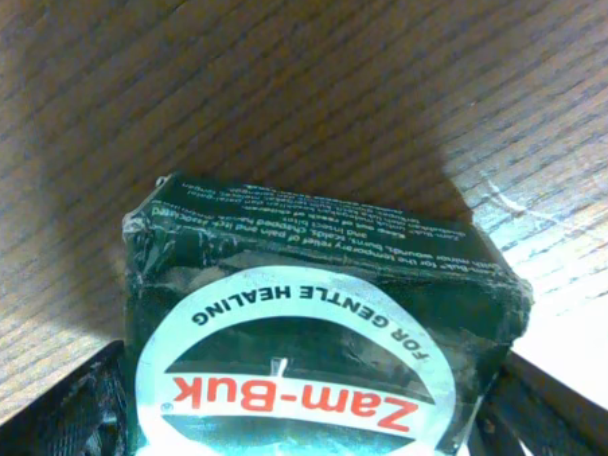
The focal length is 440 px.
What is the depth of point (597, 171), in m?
0.082
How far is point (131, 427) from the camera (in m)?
0.081
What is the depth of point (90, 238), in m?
0.094
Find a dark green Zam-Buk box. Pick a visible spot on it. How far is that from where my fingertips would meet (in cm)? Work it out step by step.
Where the fingertips would meet: pixel (279, 372), depth ~ 9.5 cm
Dark green Zam-Buk box: pixel (327, 315), depth ~ 6.7 cm
Forward = object depth - fingertip depth = 6.7 - 9.5 = -2.8 cm
Right of the fingertips ~ 0.8 cm
Down from the fingertips ~ -1.9 cm
Total distance = sqrt(forward**2 + right**2 + down**2) = sqrt((-2.8)**2 + 0.8**2 + (-1.9)**2) = 3.5 cm
